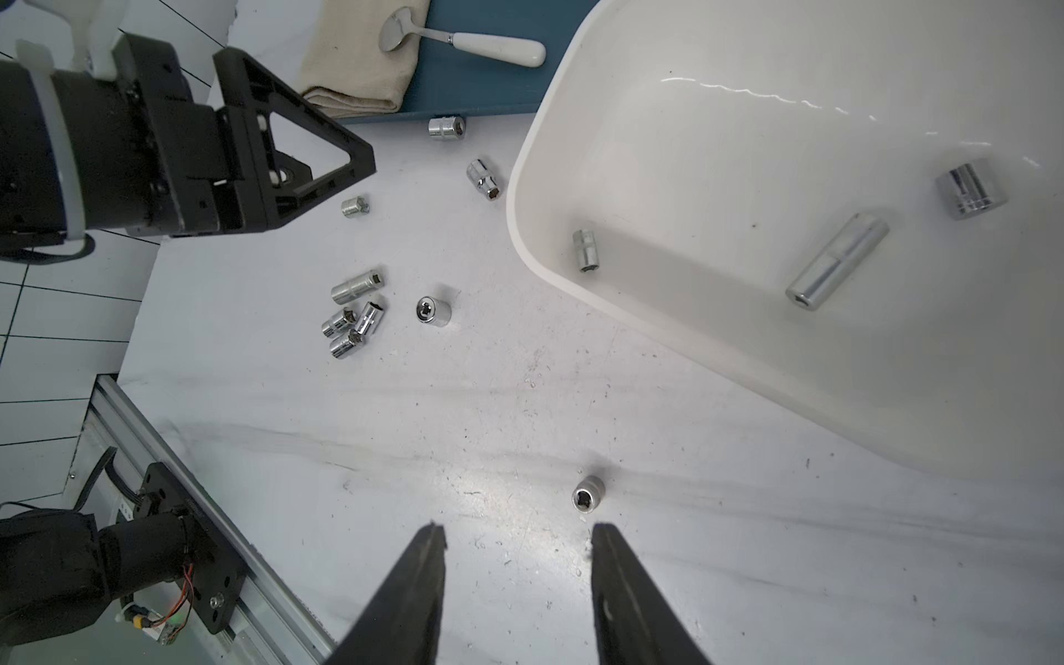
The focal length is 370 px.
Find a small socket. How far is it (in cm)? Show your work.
Location: (586, 250)
Opposite edges: (582, 229), (589, 270)
Apparent size = √((589 − 582)² + (270 − 229)²) = 42 px
Actual size ≈ 2.7 cm
Depth = focal length × actual size / apparent size = 370 × 2.7 / 42 = 23.8 cm
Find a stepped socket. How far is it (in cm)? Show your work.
Location: (482, 178)
Opposite edges: (470, 162), (495, 197)
Apparent size = √((495 − 470)² + (197 − 162)²) = 43 px
Actual size ≈ 3.3 cm
Depth = focal length × actual size / apparent size = 370 × 3.3 / 43 = 28.4 cm
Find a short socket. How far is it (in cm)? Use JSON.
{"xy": [354, 206], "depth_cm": 34.4}
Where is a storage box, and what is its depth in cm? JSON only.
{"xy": [521, 190], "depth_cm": 21.4}
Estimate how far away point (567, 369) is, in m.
0.254
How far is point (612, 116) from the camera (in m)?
0.258
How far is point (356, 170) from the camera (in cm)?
21.3
